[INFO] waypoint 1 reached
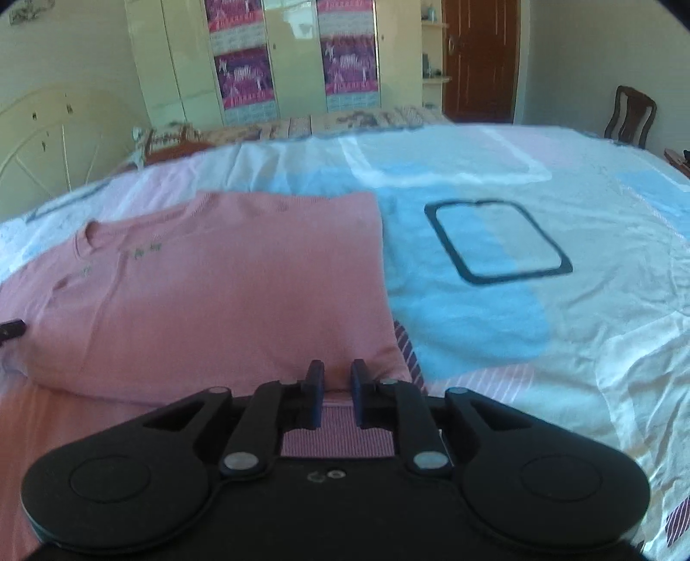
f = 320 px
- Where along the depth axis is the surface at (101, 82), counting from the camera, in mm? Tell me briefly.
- Looks like 1224 mm.
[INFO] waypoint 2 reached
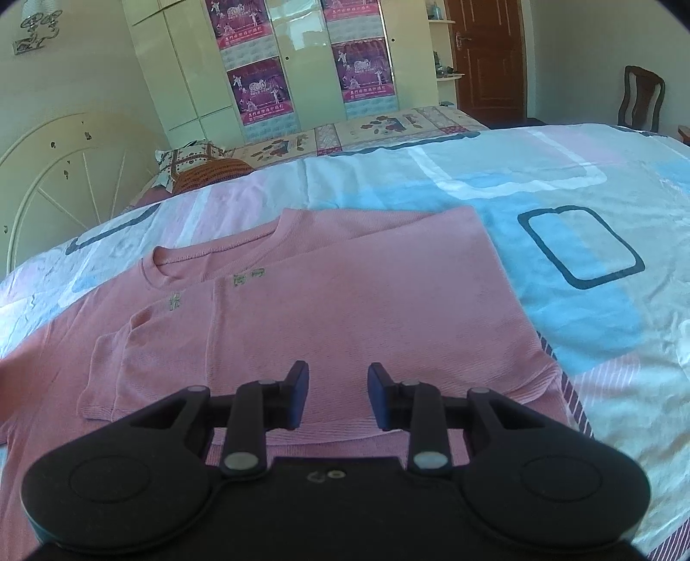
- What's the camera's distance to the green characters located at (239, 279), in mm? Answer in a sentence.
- The depth is 280 mm.
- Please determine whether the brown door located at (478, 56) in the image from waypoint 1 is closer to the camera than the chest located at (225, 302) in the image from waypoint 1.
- No
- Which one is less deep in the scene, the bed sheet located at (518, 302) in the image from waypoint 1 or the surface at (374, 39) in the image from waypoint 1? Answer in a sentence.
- The bed sheet located at (518, 302) in the image from waypoint 1 is nearer the lens.
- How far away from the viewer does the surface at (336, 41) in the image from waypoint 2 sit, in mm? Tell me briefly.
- Roughly 1741 mm from the viewpoint.
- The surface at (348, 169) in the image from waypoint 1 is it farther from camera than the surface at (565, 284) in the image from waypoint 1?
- Yes
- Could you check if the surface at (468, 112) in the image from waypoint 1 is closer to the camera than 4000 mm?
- Yes
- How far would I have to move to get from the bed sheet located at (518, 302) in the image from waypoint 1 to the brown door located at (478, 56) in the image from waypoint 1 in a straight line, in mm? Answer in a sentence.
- It's about 3240 mm.
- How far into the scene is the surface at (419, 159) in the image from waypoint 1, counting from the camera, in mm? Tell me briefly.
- Roughly 354 mm from the viewpoint.
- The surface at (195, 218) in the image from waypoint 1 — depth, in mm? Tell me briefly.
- Estimated at 299 mm.
